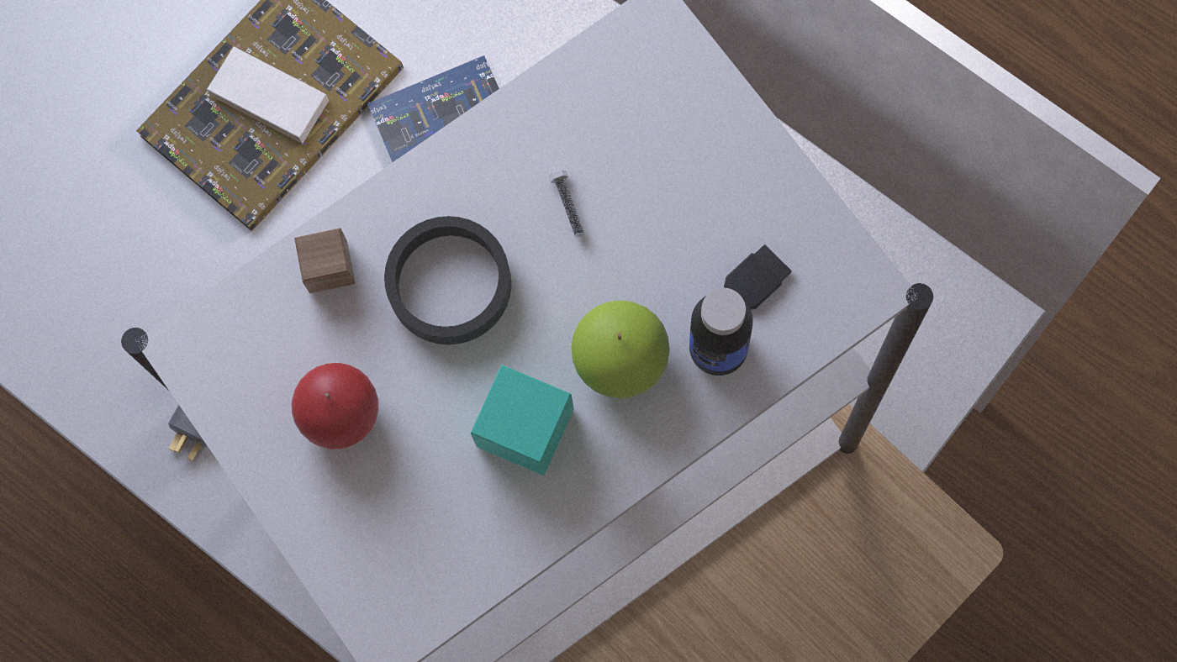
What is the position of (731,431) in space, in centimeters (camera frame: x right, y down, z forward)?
(10.4, 7.3, 148.0)

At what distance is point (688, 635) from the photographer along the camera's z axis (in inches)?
79.49

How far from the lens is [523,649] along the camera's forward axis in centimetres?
200.9

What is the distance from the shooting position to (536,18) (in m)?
2.183

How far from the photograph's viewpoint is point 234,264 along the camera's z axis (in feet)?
6.979

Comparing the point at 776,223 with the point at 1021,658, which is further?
the point at 1021,658

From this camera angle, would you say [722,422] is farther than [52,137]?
No

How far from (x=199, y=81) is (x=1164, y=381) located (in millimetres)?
1418

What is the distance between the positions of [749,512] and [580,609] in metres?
0.194

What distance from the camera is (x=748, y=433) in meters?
1.766

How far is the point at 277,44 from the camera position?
85.26 inches

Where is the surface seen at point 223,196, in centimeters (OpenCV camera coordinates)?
(-38.1, -14.1, 212.6)

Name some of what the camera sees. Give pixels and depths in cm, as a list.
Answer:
- plug [757,276]: 149.9 cm
- book [249,146]: 213.9 cm

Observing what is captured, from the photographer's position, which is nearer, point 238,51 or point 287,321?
point 287,321

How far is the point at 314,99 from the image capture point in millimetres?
2128

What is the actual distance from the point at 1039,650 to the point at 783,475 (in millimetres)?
854

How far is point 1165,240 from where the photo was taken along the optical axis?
286.8 centimetres

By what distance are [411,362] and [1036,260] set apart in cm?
92.6
